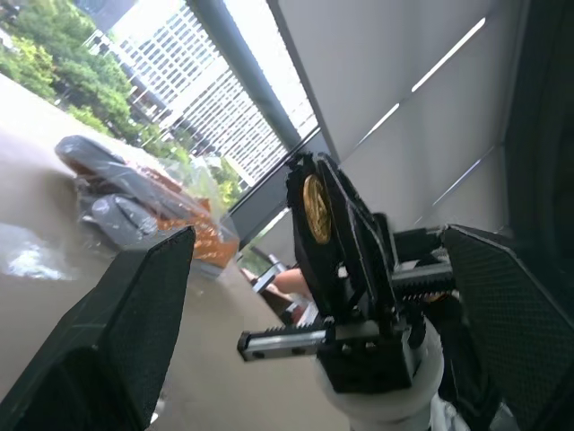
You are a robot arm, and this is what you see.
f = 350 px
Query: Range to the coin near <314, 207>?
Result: around 5.0 in
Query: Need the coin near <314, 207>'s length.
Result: around 1.1 in
